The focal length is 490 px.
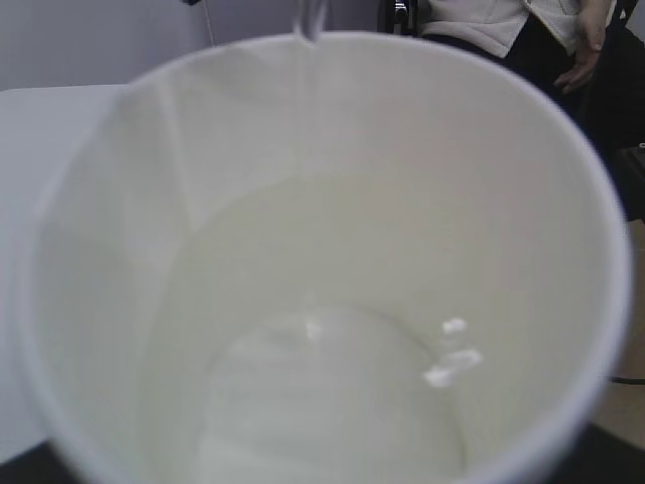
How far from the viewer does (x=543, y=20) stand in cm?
105.8

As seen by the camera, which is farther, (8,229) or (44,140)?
(44,140)

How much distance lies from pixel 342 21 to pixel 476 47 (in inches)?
19.82

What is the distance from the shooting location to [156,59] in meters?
1.030

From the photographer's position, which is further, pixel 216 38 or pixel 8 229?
pixel 216 38

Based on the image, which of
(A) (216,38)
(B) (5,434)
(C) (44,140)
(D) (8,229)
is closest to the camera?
(B) (5,434)

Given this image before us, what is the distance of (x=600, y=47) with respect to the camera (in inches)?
41.00

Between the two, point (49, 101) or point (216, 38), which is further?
point (216, 38)

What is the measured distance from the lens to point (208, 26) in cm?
127.2

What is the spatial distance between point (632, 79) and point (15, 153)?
112.0cm

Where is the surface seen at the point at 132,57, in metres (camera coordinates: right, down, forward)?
(-0.356, -0.314, 0.937)

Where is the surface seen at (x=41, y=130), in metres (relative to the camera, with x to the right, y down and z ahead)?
(-0.289, -0.098, 0.515)

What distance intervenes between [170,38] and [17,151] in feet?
2.221

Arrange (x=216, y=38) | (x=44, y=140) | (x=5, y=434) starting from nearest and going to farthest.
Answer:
(x=5, y=434)
(x=44, y=140)
(x=216, y=38)

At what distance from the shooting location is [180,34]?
112.1 cm

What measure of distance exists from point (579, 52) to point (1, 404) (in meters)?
1.192

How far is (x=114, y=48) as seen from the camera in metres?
0.874

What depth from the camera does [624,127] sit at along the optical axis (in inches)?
42.47

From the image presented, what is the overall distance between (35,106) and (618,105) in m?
1.088

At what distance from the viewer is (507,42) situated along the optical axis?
1065 mm

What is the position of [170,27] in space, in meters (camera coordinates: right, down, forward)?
(-0.325, -0.423, 1.070)

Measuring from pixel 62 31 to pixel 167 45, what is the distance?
13.70 inches

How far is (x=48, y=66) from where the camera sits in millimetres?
717
